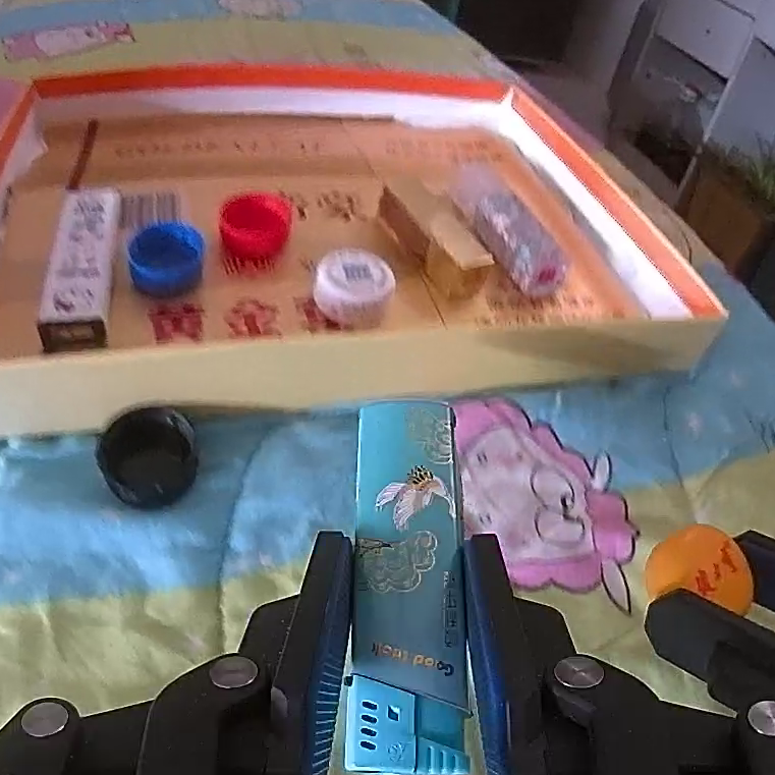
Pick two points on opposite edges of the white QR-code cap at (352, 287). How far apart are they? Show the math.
Actual span: about 2.9 cm
Edge pixels: (313, 280), (392, 296)
Span in pixels = sqrt((392 - 313)^2 + (296 - 280)^2) = 81 px
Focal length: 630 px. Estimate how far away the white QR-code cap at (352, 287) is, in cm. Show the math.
Distance from the camera = focal length * actual span / span in pixels = 630 * 2.9 / 81 = 22.6 cm
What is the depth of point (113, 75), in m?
0.28
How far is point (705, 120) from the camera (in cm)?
138.4
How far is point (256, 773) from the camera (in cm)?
6.4
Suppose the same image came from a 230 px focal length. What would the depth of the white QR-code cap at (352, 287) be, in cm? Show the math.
Distance from the camera = focal length * actual span / span in pixels = 230 * 2.9 / 81 = 8.2 cm
